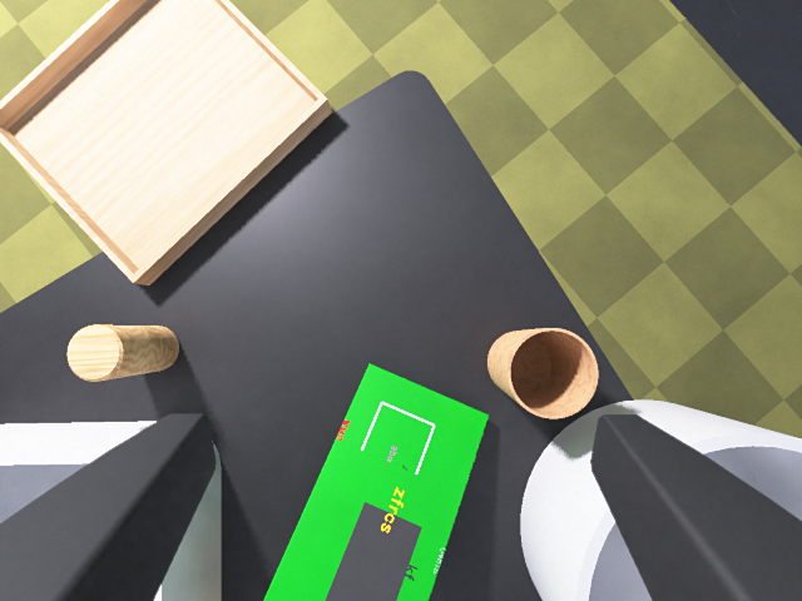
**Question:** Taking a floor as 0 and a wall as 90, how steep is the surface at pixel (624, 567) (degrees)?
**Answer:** 0 deg

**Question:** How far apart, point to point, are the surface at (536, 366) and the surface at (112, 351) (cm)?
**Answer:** 21.1 centimeters

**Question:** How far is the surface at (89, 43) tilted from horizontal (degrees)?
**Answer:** 89 deg

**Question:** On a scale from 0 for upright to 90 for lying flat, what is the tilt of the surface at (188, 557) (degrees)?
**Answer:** 0 deg

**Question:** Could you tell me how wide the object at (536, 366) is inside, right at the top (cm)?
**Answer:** 3.6 centimeters

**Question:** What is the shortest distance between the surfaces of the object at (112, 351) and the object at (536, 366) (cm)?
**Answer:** 17.2 centimeters

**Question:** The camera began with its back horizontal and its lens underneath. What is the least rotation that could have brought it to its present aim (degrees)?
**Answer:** 3 deg

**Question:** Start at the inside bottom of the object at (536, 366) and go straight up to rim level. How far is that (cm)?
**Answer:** 5.8 centimeters

